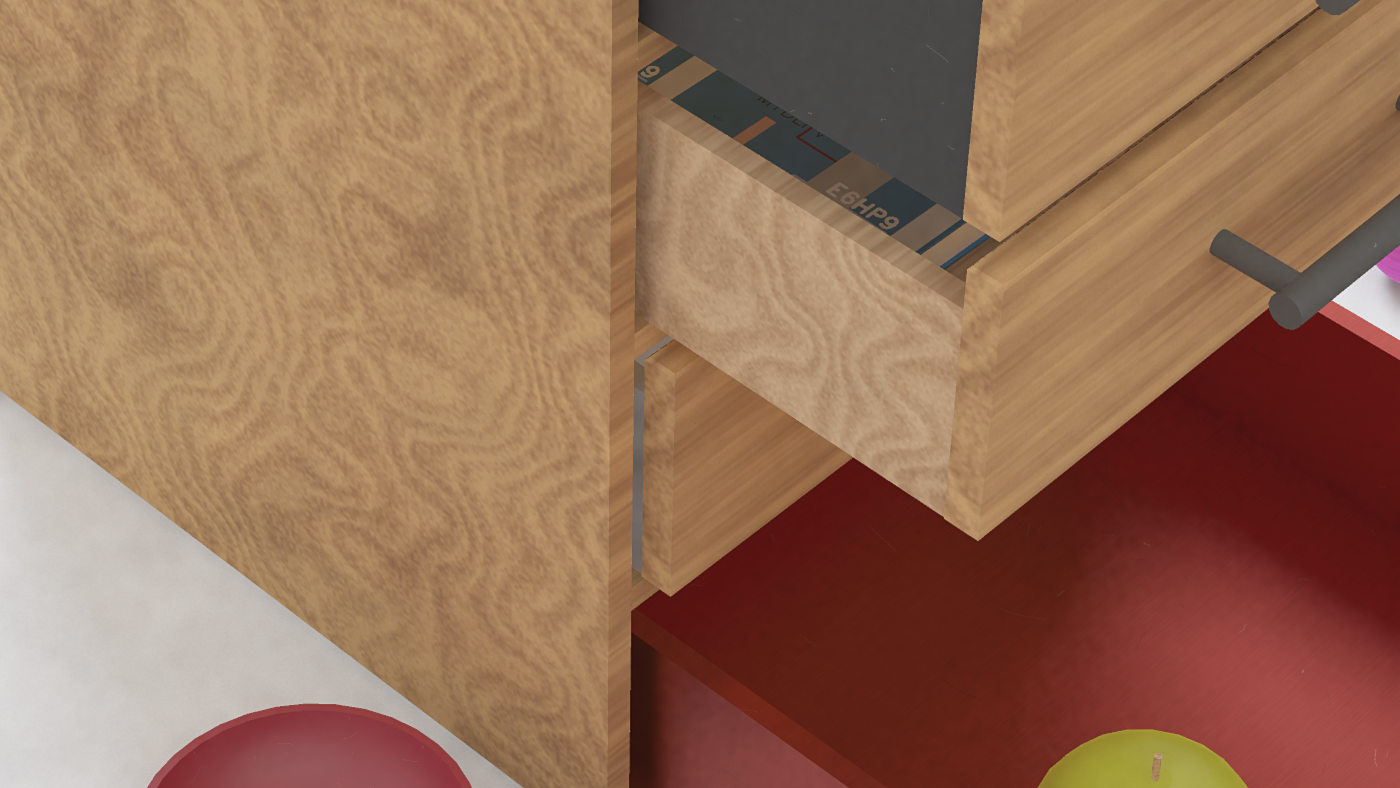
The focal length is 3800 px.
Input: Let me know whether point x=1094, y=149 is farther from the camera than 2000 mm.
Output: No.
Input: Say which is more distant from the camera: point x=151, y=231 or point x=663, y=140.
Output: That's point x=151, y=231.
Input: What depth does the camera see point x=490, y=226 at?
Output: Point x=490, y=226 sits about 1077 mm away.
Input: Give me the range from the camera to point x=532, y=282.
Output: Estimated at 1076 mm.
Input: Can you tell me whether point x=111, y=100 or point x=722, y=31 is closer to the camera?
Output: Point x=722, y=31, I think.
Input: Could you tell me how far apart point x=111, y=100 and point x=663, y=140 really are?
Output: Straight line: 246 mm.
